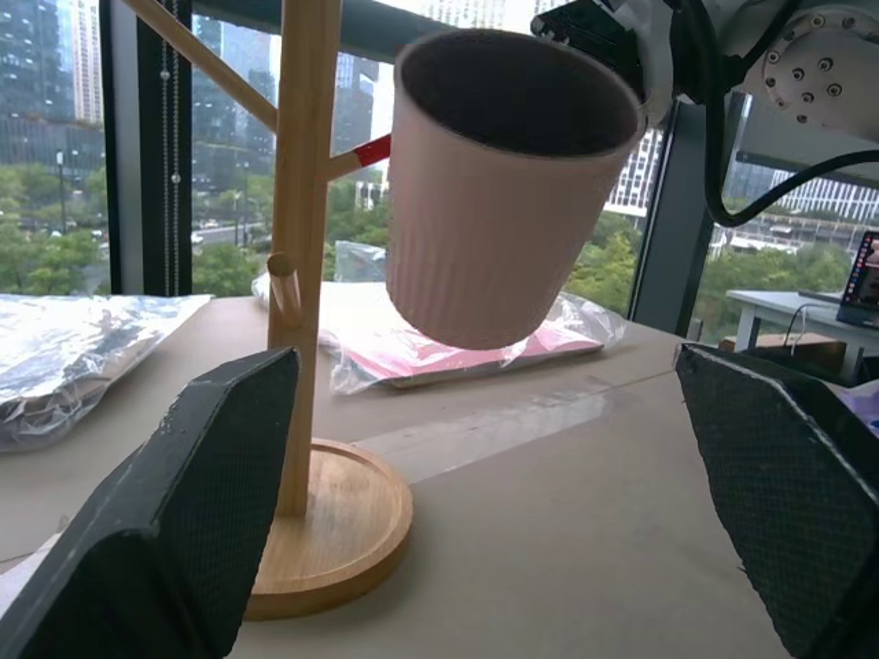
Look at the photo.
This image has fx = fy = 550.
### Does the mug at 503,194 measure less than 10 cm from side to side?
Yes.

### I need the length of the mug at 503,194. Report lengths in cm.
11.6 cm.

